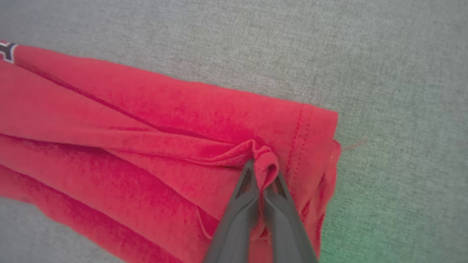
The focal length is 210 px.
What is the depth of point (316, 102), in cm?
12.5
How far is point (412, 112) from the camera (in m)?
0.12
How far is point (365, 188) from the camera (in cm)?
11.2
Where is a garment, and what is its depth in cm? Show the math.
Location: (119, 143)
Edges: (126, 261), (166, 76)
Size in pixels = √((166 - 126)² + (261 - 76)²) = 189 px
True size ≈ 10.3 cm
Depth = focal length · true size / size in pixels = 210 · 10.3 / 189 = 11.4 cm
